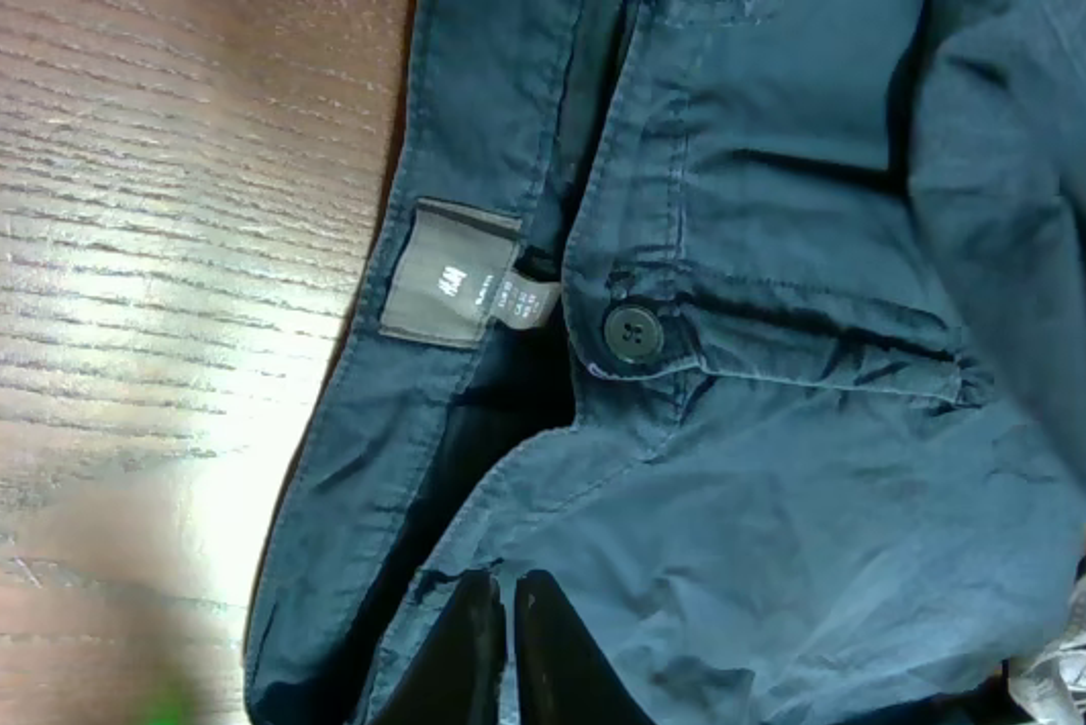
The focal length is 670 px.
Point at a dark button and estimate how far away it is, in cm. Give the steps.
Position in the image: (631, 337)
Edge pixels: (632, 305), (632, 362)
Apparent span = 362 − 305 = 57 px
Actual span ≈ 1.6 cm
Depth = focal length × actual span ÷ apparent span = 670 × 1.6 ÷ 57 = 18.8 cm
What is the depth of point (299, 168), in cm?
16.3
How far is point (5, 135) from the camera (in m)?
0.14
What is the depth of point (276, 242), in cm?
17.0
